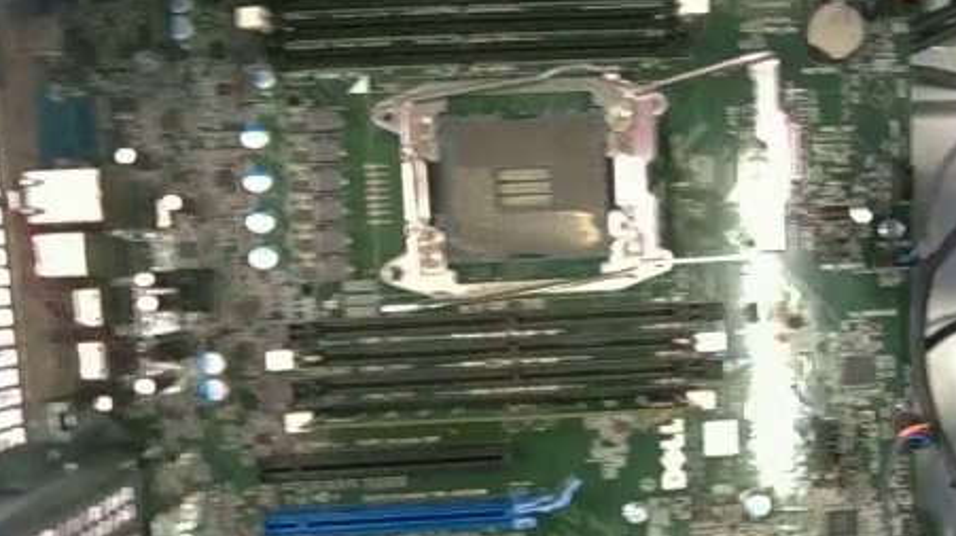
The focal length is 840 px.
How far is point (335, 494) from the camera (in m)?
0.30
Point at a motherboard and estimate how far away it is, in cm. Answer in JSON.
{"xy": [509, 297], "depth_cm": 30.0}
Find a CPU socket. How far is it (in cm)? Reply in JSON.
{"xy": [524, 176], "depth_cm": 29.5}
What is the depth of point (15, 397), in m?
0.26
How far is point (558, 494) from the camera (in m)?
0.31
